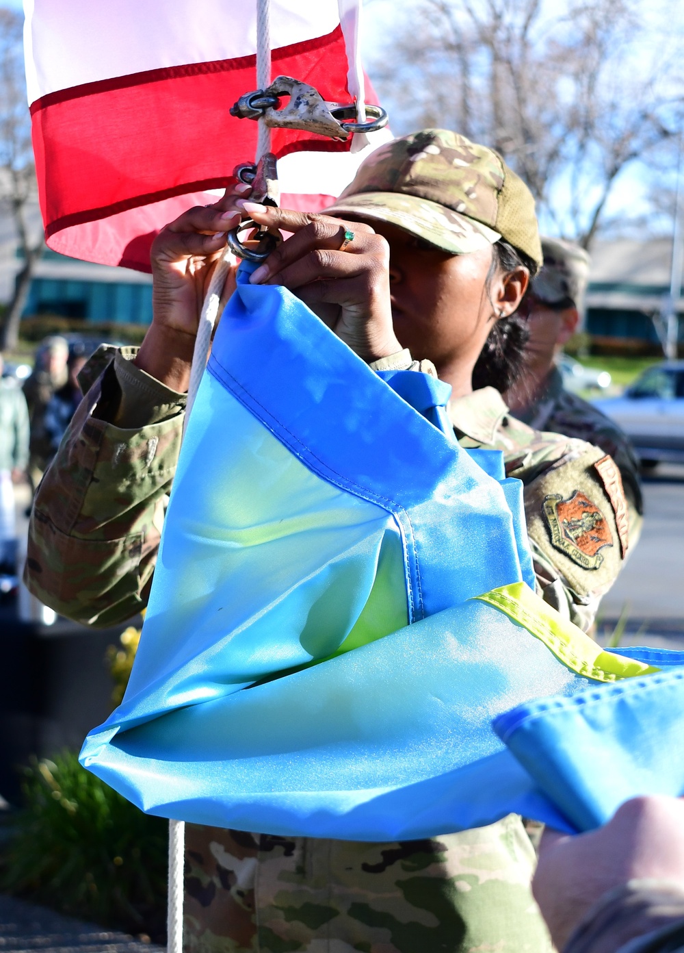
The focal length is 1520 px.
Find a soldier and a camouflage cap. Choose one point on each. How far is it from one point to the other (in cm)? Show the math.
Soldier: pixel (545, 376), depth ≈ 267.9 cm
Camouflage cap: pixel (444, 194), depth ≈ 152.3 cm
Offset across the image ≈ 27.7 cm
Depth offset = 267.9 - 152.3 = 115.6 cm
Total distance = sqrt(offset across the image^2 + depth offset^2) = sqrt(27.7^2 + 115.6^2) = 118.9 cm
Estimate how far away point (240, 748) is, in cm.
114.7
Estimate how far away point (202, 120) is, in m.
1.529
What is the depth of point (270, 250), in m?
1.318
